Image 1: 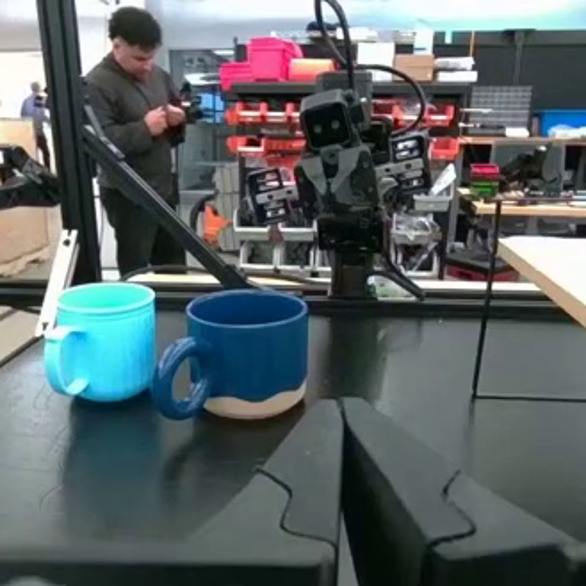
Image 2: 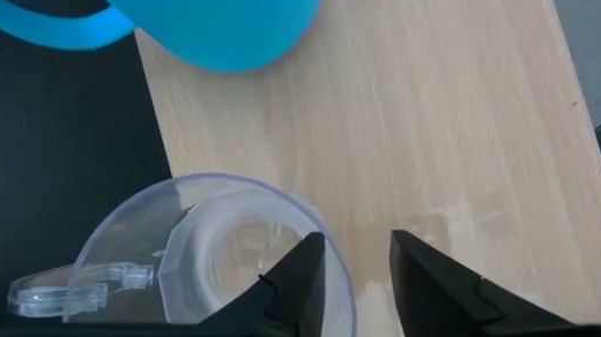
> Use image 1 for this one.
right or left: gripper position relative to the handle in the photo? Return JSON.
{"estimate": "right"}
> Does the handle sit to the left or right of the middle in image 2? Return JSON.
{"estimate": "left"}
